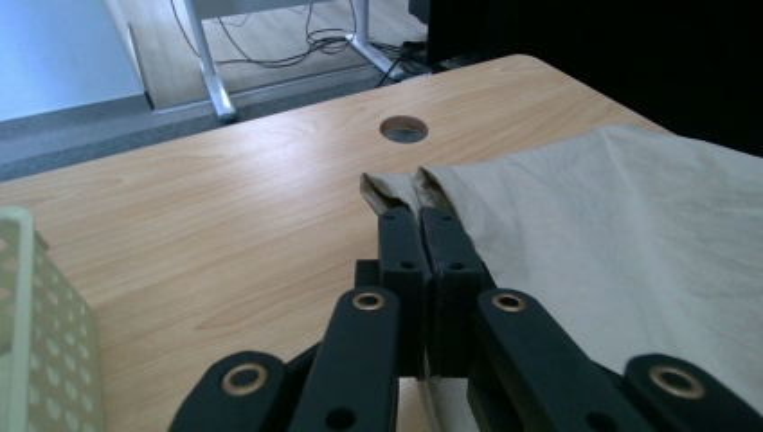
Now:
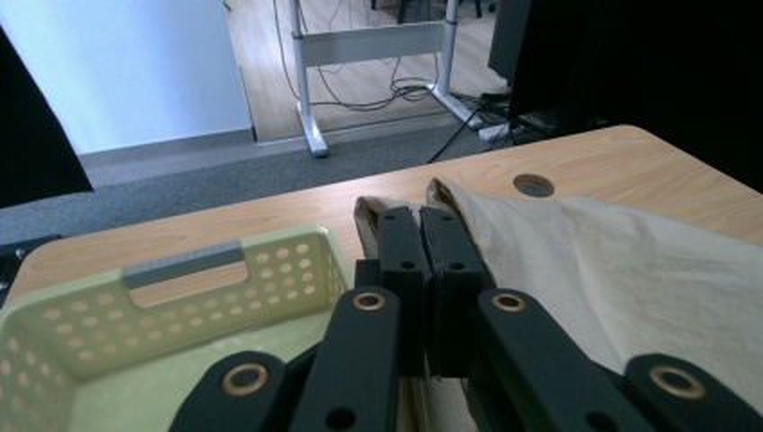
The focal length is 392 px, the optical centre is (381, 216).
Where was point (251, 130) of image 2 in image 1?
[143, 96]
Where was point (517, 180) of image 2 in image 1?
[386, 125]
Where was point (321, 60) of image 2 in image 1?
[221, 11]
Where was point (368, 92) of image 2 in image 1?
[282, 47]
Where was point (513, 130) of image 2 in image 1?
hidden
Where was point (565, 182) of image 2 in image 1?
[442, 123]
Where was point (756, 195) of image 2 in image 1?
[647, 122]
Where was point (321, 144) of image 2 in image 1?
[228, 108]
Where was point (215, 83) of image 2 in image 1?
[85, 41]
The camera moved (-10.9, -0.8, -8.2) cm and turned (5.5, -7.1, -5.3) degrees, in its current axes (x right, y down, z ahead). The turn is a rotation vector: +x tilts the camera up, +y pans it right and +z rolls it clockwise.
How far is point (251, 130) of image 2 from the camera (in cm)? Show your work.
In image 1: (143, 96)
Lens distortion: small
Without the rotation = (143, 96) rotated by (-5.5, 7.1, 5.3) degrees = (219, 125)
Parallax in x = 219 − 251 = -32 px
Pixels from centre = 219 − 381 = -162 px
Depth = (focal length × move right − pixels from centre × move ahead) / parallax = (392 × (-10.9) − (-162) × (-8.2)) / (-32) = (-4272.8 − 1328.4) / (-32) = -5601.2 / (-32) = 175.0 cm
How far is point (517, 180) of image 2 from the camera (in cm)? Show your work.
In image 1: (386, 125)
Lens distortion: small
Without the rotation = (386, 125) rotated by (-5.5, 7.1, 5.3) degrees = (441, 166)
Parallax in x = 441 − 517 = -76 px
Pixels from centre = 441 − 381 = 60 px
Depth = (focal length × move right − pixels from centre × move ahead) / parallax = (392 × (-10.9) − 60 × (-8.2)) / (-76) = (-4272.8 − (-492)) / (-76) = -3780.8 / (-76) = 49.7 cm
